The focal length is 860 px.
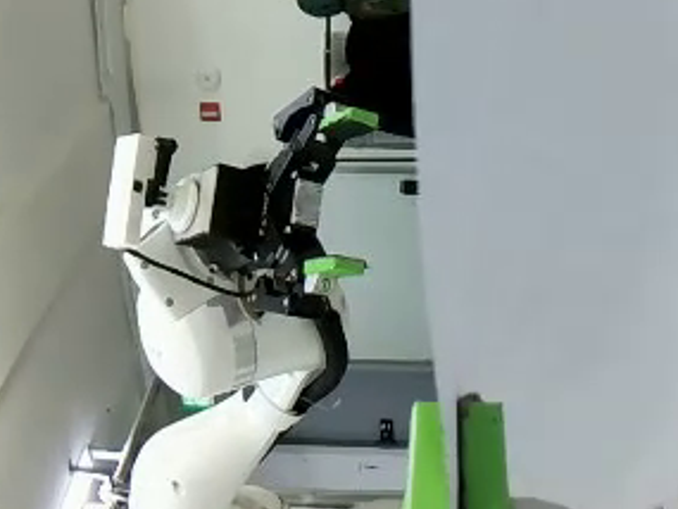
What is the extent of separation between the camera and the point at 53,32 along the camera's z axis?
367.7cm

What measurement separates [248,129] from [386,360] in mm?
1724

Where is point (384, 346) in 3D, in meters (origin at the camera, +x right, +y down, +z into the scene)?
(0.277, 0.576, 5.378)

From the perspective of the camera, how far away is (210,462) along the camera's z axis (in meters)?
0.87

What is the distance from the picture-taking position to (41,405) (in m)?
3.58

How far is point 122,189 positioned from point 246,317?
177 mm

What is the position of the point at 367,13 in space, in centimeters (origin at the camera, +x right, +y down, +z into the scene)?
(11.1, -103.9, 361.5)

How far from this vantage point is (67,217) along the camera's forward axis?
3.92m

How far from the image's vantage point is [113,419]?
4479 mm

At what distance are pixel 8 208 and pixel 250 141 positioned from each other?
70.36 inches

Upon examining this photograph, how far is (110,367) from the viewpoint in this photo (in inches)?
177.85

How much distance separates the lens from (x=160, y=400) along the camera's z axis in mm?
5027

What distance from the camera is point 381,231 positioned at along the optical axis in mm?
4931

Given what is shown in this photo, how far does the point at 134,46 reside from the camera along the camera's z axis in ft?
14.87

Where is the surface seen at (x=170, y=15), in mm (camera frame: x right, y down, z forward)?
(-926, -1260, 4436)
